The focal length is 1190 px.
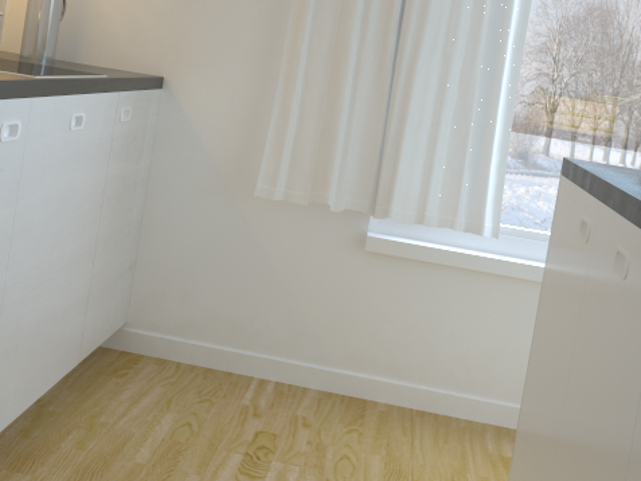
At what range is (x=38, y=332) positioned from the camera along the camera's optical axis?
3.01 m

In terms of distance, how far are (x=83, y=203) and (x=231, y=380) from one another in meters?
1.01

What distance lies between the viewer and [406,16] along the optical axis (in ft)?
12.4

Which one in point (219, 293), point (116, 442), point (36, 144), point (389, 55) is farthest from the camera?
point (219, 293)

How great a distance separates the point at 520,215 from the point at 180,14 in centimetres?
132

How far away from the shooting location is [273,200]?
3.99 meters

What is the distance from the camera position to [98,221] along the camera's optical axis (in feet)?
11.2

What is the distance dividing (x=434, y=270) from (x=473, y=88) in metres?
0.62

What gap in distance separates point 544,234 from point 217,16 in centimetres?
130

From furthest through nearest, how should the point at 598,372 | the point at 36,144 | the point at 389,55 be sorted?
the point at 389,55
the point at 36,144
the point at 598,372

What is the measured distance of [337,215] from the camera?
3.98 metres

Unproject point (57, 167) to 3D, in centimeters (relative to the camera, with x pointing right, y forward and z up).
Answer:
(-65, 289, 18)

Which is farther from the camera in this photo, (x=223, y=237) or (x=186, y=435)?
(x=223, y=237)

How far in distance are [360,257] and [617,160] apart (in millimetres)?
893

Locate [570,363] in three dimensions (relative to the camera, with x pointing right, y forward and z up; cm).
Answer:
(47, 236, -23)

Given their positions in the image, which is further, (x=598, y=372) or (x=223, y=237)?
(x=223, y=237)

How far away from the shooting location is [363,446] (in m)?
3.56

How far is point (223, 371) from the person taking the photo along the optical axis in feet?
13.4

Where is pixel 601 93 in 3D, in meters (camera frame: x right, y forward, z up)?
(0.91, 3.96, 0.48)

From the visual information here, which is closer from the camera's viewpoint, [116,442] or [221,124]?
[116,442]

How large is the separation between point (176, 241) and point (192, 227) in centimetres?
7

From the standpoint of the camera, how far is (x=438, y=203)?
3837mm

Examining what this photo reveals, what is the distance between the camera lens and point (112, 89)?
10.8ft
